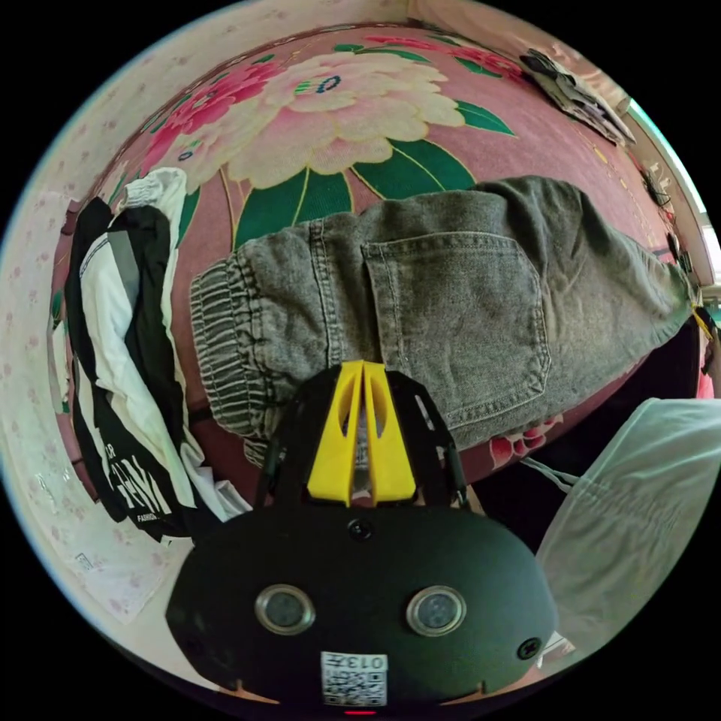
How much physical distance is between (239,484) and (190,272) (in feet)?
0.944

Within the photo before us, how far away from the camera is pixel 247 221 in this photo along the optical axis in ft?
0.633

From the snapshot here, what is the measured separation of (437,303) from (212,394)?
0.592 ft

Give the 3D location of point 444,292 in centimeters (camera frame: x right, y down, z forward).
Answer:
(5.9, -5.4, 14.3)

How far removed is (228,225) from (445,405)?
312mm

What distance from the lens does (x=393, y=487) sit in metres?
0.063

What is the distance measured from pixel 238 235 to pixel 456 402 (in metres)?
0.290

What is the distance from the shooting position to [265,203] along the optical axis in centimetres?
19.0

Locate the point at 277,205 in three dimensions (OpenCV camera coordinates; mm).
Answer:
(-99, -185, 189)

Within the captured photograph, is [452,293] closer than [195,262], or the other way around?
[452,293]

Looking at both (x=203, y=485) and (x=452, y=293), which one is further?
(x=203, y=485)

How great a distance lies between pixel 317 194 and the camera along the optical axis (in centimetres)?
18.6

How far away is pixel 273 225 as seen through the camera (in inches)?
7.53

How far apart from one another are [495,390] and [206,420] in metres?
0.318

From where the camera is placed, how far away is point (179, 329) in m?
0.208

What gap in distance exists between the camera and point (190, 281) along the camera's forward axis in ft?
0.669

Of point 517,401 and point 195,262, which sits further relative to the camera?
point 195,262

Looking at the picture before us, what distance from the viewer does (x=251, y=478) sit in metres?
0.223

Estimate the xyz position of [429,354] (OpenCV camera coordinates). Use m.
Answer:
(0.051, -0.009, 0.156)

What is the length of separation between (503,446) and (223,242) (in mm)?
415

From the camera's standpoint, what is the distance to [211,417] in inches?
8.51
